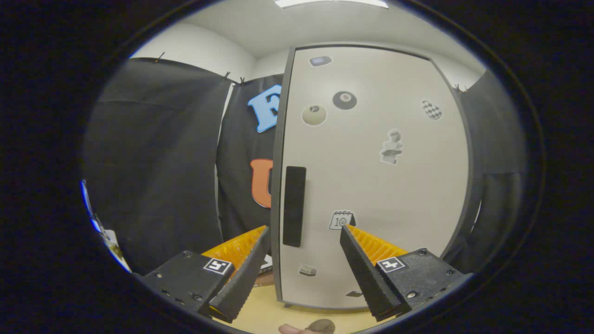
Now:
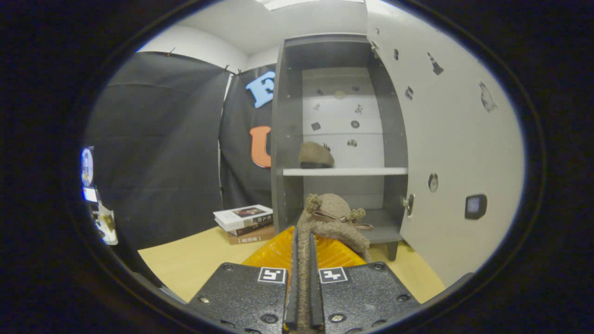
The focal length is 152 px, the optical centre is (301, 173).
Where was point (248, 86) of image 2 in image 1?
[250, 102]
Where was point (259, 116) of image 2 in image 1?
[261, 143]
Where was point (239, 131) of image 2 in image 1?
[238, 159]
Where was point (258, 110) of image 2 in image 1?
[261, 135]
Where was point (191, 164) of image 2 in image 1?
[186, 195]
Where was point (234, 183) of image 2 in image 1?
[233, 215]
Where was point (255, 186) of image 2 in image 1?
[255, 223]
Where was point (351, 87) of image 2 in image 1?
hidden
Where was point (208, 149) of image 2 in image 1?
[204, 177]
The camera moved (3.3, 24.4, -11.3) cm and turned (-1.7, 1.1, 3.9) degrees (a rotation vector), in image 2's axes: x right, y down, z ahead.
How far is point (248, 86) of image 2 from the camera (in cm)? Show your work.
In image 1: (250, 102)
Lens distortion: too large to triangulate
Depth: about 99.0 cm
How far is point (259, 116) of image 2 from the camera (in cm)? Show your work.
In image 1: (261, 143)
Lens distortion: too large to triangulate
Depth: about 94.2 cm
